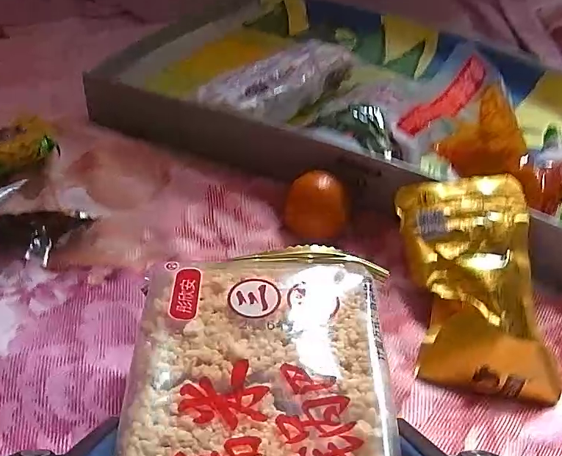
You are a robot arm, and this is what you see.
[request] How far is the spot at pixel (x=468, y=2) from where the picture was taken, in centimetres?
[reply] I'd estimate 59.0 cm.
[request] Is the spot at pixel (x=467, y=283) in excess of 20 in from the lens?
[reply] No
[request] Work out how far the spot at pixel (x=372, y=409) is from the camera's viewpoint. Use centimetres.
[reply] 12.6 cm.
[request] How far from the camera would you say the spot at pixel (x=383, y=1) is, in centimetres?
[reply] I'd say 62.6 cm.
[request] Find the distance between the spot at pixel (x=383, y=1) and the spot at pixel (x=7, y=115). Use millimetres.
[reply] About 469 mm.
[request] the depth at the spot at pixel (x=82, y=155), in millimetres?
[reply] Approximately 303 mm.
